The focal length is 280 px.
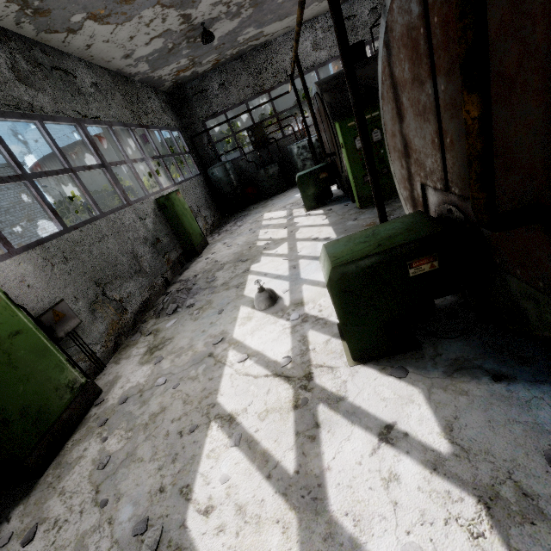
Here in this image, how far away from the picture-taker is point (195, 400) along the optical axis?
3.84 metres

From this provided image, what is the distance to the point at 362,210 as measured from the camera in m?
8.06

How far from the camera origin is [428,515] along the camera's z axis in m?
1.95

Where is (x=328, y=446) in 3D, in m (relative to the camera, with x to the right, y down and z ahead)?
(0.50, 1.62, 2.62)

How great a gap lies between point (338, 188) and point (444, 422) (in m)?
10.4

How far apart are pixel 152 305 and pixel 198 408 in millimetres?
4875

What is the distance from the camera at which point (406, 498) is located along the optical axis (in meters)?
2.07

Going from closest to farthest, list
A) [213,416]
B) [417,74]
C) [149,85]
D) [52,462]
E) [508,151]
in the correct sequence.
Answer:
[508,151], [417,74], [213,416], [52,462], [149,85]

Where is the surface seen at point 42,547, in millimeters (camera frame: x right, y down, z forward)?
(-2391, 2788, 2828)

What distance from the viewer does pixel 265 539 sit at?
7.15ft

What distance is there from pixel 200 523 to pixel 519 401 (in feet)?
9.76

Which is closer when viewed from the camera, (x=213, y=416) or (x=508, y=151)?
(x=508, y=151)

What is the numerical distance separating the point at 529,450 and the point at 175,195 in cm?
1096

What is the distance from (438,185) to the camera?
2.96 metres

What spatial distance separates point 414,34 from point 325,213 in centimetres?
667

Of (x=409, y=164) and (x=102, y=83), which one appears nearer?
(x=409, y=164)

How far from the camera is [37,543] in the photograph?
288 centimetres

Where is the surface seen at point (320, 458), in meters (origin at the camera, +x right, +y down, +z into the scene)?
(0.42, 1.69, 2.55)

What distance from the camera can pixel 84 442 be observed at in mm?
3943

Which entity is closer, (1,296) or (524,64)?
(524,64)

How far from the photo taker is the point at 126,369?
528 centimetres

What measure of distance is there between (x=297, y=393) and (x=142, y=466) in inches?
78.6

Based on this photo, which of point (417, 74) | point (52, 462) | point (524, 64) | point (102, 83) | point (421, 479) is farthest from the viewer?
point (102, 83)
